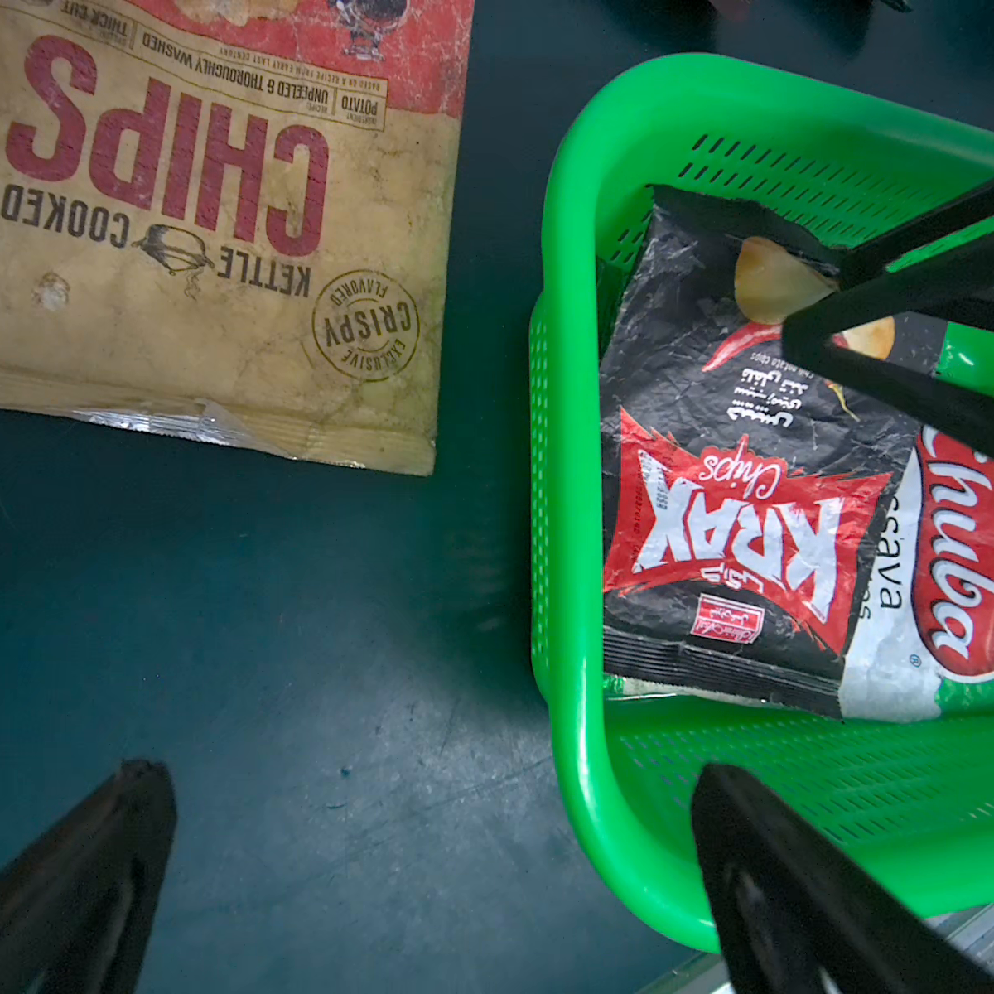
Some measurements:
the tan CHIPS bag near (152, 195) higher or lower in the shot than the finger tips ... higher
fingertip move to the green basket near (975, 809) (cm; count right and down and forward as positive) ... 20.2, 10.8, 7.1
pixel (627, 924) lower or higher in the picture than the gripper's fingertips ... lower
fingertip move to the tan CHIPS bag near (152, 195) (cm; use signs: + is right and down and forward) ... -10.6, -8.4, 16.9
